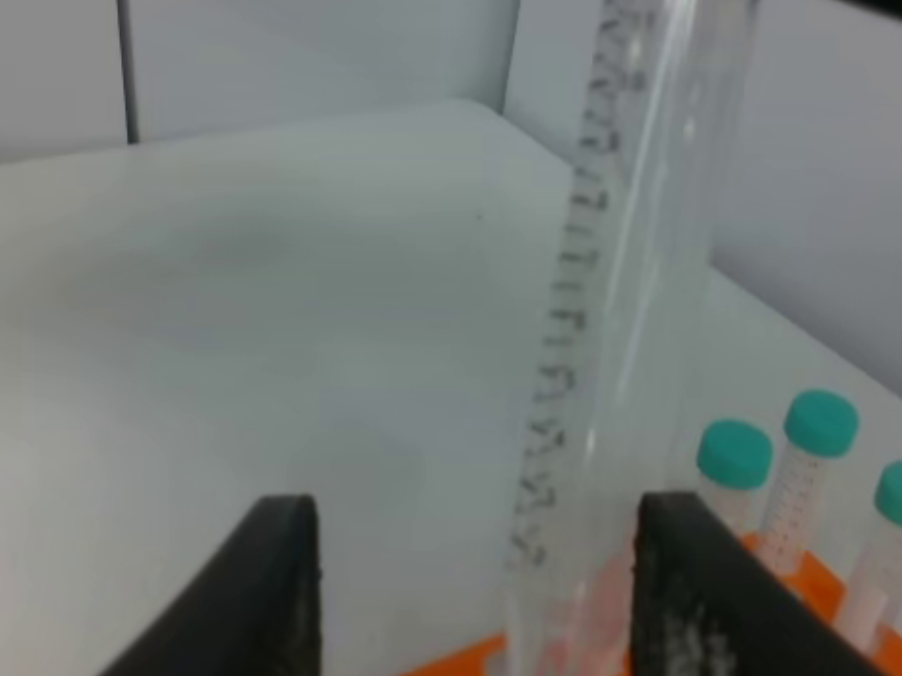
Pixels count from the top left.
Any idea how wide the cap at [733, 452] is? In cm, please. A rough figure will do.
2 cm.
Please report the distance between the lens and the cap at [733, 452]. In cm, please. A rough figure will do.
34 cm.
